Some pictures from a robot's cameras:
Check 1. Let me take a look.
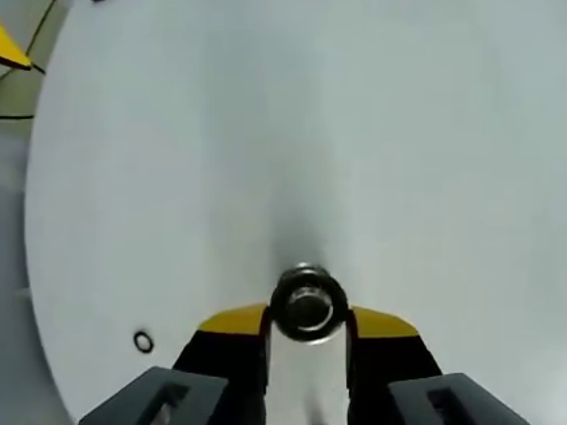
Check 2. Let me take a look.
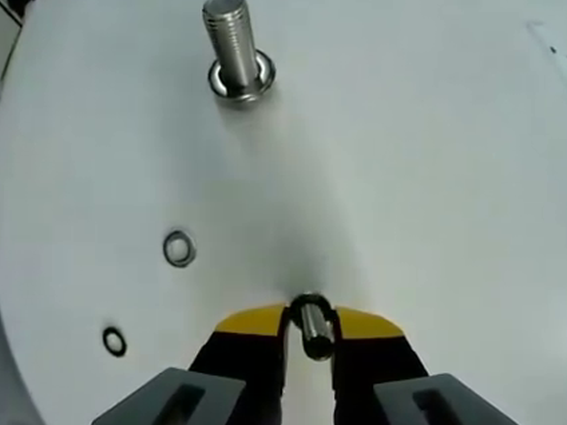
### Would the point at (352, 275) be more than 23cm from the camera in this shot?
No.

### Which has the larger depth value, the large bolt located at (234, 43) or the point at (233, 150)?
The point at (233, 150).

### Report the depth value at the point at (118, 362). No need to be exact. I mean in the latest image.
Around 13cm.

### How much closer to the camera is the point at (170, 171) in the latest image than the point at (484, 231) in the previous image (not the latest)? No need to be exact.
3cm.

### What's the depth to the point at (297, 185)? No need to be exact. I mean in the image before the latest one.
Around 19cm.

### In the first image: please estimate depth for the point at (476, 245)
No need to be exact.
Around 18cm.

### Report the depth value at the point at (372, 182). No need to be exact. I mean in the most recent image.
Around 14cm.

